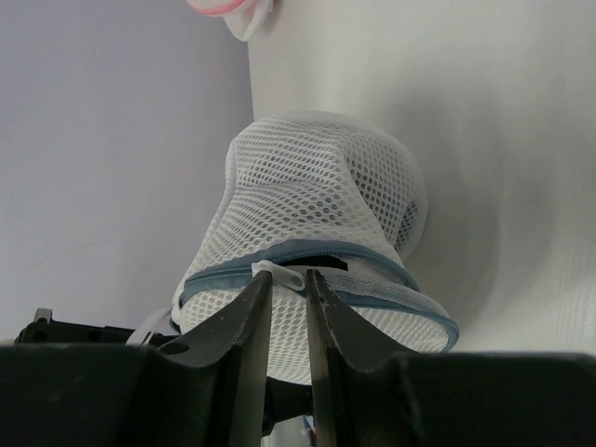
- How far away does pixel column 249, row 253 sit from the point where this was shot in meters?
- 0.158 meters
- How far are pixel column 249, row 253 and pixel column 116, row 140 from each other in meters?
- 0.617 meters
- What is the true 3D distance from pixel column 242, row 278 to pixel column 459, row 318 in meters?
- 0.145 meters
- Can you measure pixel column 44, row 404 to pixel column 28, row 149 in meters?
- 0.751 meters
